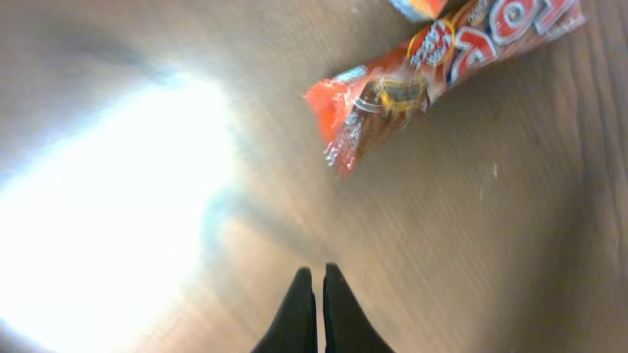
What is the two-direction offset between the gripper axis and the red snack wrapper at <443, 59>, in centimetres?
right 7.0 cm and up 5.7 cm
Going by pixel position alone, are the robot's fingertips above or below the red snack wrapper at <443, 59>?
below
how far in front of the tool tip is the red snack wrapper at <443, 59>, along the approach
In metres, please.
0.108 m
